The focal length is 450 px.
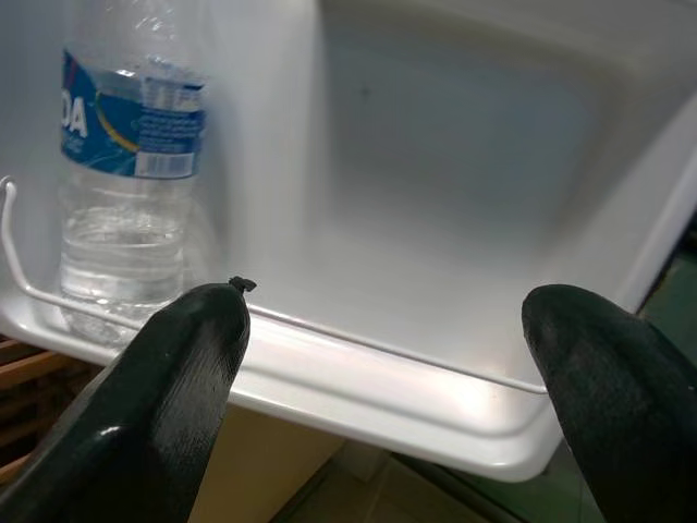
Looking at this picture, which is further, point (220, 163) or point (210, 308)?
point (220, 163)

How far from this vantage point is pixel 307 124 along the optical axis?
0.236 meters

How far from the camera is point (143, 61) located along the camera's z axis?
0.655 feet

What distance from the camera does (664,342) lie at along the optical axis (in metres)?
0.071

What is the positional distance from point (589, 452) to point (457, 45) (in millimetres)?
191

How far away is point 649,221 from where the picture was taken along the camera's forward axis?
0.640 feet

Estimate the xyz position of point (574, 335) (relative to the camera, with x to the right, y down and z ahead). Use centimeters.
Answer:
(4.2, 1.4, 8.4)

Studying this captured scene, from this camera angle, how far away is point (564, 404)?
84 millimetres

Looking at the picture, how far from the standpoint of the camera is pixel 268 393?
23.7 centimetres

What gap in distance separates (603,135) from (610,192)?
2.7cm

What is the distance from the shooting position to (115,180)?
21.3cm

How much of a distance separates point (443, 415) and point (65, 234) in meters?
0.218

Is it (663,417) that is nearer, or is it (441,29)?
(663,417)

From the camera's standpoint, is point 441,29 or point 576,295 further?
point 441,29

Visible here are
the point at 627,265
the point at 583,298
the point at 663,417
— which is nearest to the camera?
the point at 663,417

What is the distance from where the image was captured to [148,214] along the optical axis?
223 mm

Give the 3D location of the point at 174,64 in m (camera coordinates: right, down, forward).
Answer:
(-0.084, -0.094, 0.210)

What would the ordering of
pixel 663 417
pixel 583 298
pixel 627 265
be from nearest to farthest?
pixel 663 417, pixel 583 298, pixel 627 265

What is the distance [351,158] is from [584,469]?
0.629 ft

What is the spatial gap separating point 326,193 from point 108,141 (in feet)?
0.357

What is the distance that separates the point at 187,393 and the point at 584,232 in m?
0.213

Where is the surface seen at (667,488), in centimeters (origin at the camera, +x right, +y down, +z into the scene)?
(4.4, 3.1, 6.1)

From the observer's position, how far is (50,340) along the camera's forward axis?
0.748 ft
